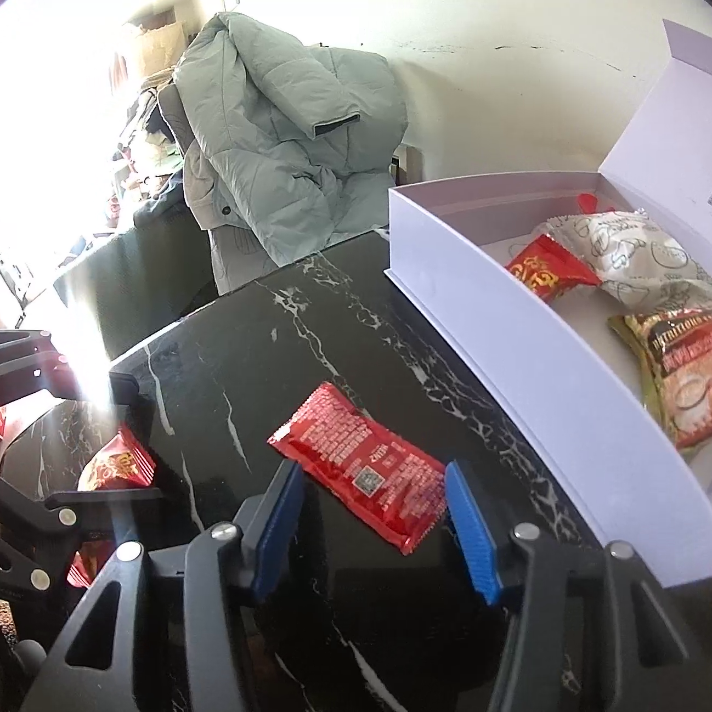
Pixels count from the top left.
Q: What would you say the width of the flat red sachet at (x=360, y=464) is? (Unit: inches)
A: The flat red sachet at (x=360, y=464) is approximately 1.4 inches in width.
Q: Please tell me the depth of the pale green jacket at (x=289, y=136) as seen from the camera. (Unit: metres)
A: Along the camera's viewing axis, the pale green jacket at (x=289, y=136) is 0.530 metres out.
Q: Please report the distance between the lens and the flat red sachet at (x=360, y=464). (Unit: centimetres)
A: The distance from the camera to the flat red sachet at (x=360, y=464) is 12.7 centimetres.
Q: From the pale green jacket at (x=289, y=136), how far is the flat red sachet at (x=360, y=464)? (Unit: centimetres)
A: Straight-line distance, the pale green jacket at (x=289, y=136) to the flat red sachet at (x=360, y=464): 67.4 centimetres.
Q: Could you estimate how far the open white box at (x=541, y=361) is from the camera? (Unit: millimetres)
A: The range from the camera to the open white box at (x=541, y=361) is 112 millimetres.
